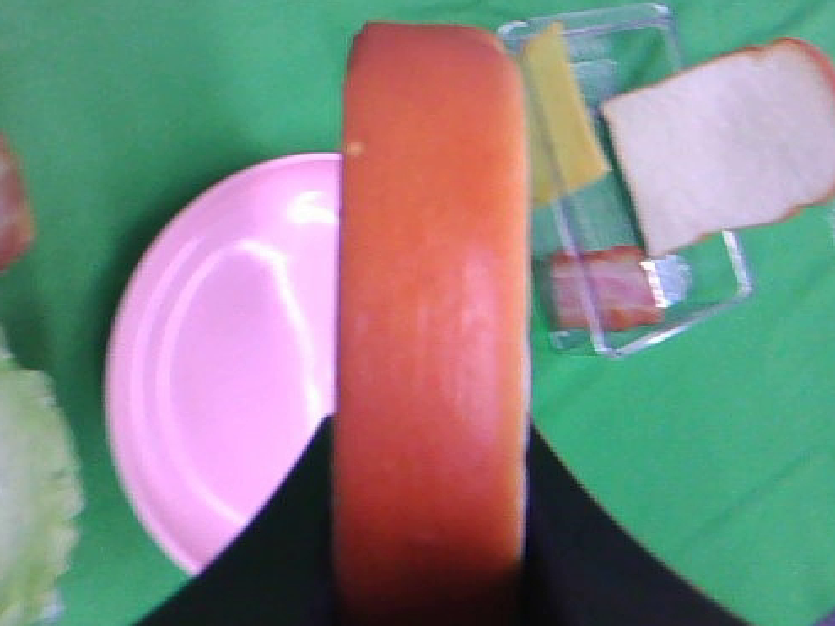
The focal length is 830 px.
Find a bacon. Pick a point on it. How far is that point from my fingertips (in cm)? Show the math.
Where the fingertips would meet: at (417, 472), depth ~ 12.1 cm
Bacon: at (618, 282), depth ~ 42.9 cm
Forward = object depth - fingertip depth = 42.9 - 12.1 = 30.8 cm
Right of the fingertips ~ 10.3 cm
Down from the fingertips ~ -1.7 cm
Straight-line distance = sqrt(forward**2 + right**2 + down**2) = sqrt(30.8**2 + 10.3**2 + (-1.7)**2) = 32.5 cm
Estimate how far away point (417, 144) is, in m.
0.076
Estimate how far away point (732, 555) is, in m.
0.540
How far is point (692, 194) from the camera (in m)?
0.512
